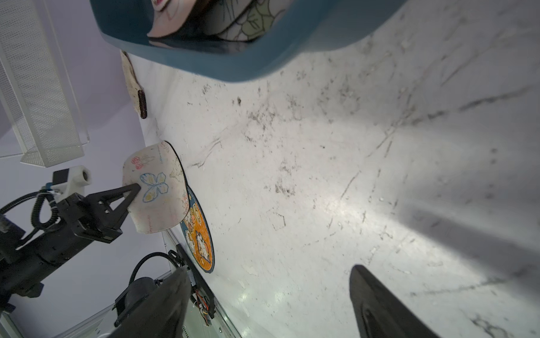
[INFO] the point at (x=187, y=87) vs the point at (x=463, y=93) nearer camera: The point at (x=463, y=93).
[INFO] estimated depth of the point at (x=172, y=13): 152 mm.
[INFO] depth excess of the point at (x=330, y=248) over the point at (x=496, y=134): 74 mm.
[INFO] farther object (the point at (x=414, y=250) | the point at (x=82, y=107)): The point at (x=82, y=107).
